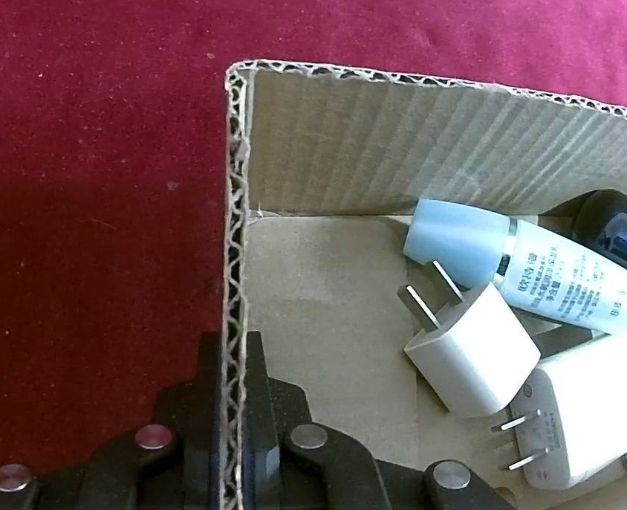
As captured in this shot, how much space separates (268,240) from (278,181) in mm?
23

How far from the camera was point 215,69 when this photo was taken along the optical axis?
170mm

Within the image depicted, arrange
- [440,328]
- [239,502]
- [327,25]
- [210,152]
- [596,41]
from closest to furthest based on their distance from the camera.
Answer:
[239,502]
[440,328]
[210,152]
[327,25]
[596,41]

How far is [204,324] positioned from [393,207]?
72 mm

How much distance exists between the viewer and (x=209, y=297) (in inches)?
5.47

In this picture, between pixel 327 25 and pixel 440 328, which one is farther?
pixel 327 25

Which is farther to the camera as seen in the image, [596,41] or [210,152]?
[596,41]

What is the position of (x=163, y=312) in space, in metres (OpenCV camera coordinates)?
(-0.046, 0.018, 0.135)

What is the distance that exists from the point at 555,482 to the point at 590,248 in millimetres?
79

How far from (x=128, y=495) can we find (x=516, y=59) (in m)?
0.237

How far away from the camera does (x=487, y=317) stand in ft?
0.407

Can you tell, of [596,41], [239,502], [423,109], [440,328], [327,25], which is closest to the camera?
[239,502]

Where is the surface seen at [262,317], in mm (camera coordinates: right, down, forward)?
(-15, 19, 138)

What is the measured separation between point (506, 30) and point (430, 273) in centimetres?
15.2

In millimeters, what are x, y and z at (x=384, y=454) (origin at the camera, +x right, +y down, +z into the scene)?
(24, 61, 130)

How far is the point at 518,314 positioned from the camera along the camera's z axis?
151mm

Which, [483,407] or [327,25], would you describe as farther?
[327,25]

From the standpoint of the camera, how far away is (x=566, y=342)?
0.479 feet

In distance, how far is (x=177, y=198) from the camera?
14.8cm

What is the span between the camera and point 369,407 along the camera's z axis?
5.27 inches

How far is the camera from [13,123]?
0.487 ft

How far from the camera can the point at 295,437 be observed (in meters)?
0.083

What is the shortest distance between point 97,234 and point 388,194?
0.096 meters
